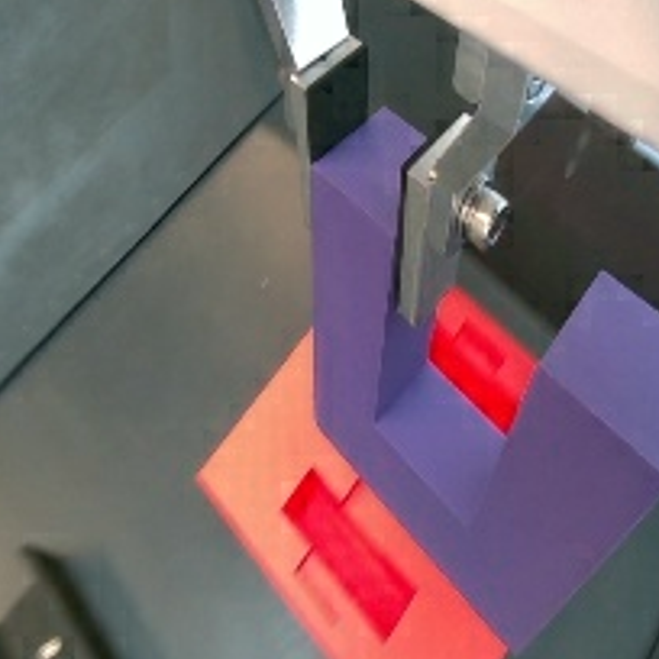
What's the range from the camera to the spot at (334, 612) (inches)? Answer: 14.0 inches
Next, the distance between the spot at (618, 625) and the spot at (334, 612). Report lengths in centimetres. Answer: 22.2 centimetres
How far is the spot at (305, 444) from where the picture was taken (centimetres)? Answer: 39.2 centimetres
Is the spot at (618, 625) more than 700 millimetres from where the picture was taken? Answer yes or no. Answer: no
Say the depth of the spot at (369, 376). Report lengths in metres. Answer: 0.158 metres
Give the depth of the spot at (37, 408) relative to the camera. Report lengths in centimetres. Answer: 48.3 centimetres
